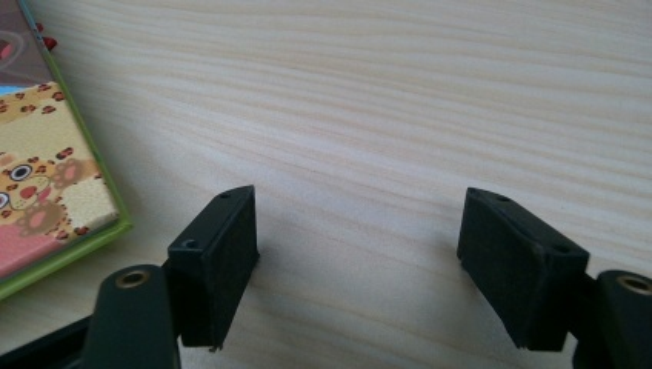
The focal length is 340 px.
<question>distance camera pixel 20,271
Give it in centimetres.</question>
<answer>7.5</answer>
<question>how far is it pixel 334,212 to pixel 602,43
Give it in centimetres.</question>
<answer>15.7</answer>
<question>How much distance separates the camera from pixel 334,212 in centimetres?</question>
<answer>11.3</answer>
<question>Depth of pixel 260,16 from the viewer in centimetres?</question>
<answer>17.0</answer>
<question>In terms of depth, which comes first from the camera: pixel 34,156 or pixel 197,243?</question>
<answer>pixel 197,243</answer>
